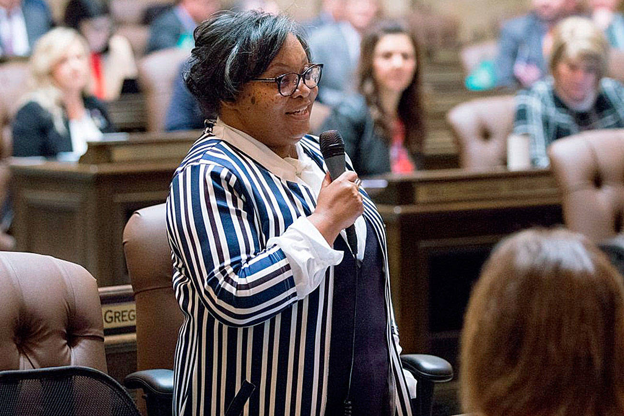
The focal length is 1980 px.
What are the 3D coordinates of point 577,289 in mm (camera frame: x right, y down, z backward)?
(253, 78, -1886)

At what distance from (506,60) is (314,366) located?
9154mm

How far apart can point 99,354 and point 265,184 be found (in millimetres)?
726

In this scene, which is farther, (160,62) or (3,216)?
(160,62)

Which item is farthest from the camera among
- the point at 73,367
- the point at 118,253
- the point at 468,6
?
the point at 468,6

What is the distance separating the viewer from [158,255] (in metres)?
4.16

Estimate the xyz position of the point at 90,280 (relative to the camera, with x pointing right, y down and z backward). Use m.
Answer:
(-0.43, 0.14, -3.87)

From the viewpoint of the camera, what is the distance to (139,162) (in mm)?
8016

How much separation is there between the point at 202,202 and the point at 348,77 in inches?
288

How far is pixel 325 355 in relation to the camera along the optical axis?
10.6 ft

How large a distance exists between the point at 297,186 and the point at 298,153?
0.20 meters

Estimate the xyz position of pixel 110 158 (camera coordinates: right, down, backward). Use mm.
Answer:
(-799, -197, -7840)

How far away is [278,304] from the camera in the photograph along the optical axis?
9.98 ft

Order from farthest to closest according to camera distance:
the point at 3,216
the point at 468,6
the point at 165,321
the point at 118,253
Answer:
the point at 468,6 → the point at 3,216 → the point at 118,253 → the point at 165,321

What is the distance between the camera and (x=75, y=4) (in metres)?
10.9

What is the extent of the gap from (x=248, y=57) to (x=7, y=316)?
69 cm

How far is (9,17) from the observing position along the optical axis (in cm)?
1107

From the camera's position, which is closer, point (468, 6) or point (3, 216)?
point (3, 216)

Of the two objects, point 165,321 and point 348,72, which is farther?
point 348,72

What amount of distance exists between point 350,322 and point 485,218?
394 cm

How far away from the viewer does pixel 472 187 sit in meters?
7.18

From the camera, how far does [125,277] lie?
744 cm

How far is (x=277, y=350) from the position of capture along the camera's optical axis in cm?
318
